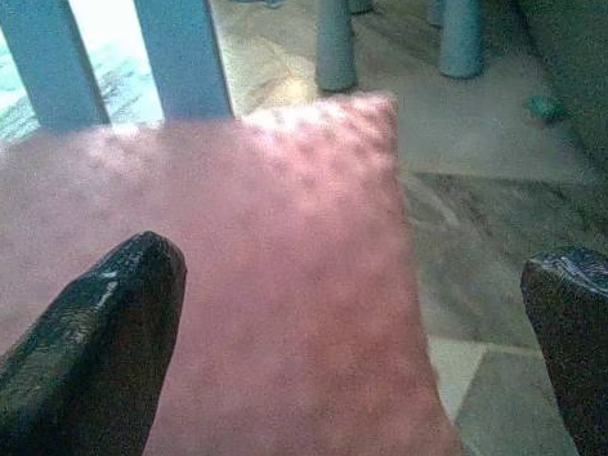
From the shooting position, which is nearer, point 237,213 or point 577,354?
point 577,354

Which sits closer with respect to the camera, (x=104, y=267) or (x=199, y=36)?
(x=104, y=267)

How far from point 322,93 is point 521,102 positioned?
38.1cm

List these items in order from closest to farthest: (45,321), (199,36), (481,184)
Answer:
(45,321)
(199,36)
(481,184)

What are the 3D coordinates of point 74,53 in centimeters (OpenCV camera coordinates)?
(-15.4, -11.8, 35.6)

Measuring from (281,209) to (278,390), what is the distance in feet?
0.270

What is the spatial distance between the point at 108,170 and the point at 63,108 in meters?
0.126

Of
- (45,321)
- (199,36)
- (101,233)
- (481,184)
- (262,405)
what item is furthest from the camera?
(481,184)

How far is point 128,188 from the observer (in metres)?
0.260

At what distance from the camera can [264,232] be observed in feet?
0.762

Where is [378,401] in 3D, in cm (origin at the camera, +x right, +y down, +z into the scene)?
(2.9, 6.8, 20.6)

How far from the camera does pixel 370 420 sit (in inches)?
8.00

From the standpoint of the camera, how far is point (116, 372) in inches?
2.77

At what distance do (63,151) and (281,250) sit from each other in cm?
15.5

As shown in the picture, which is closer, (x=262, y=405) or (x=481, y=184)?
(x=262, y=405)

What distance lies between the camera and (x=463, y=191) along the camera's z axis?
0.817 metres

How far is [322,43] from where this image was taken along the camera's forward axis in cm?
101.8

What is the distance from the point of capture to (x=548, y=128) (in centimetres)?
88.5

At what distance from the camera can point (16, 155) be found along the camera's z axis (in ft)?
1.005

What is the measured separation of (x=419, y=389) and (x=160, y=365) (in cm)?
15.0

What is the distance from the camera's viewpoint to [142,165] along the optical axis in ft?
0.904

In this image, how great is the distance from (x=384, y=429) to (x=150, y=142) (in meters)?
0.195

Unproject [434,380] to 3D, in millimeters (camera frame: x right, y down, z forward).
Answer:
(57, 66, 225)
